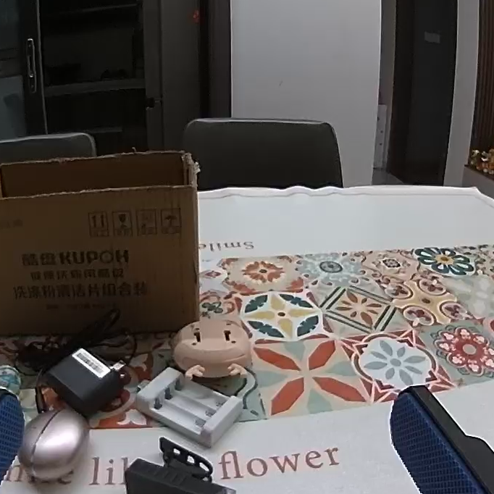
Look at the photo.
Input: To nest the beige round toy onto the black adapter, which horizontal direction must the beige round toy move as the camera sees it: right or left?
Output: left
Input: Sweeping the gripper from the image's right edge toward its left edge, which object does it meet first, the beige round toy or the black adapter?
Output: the beige round toy
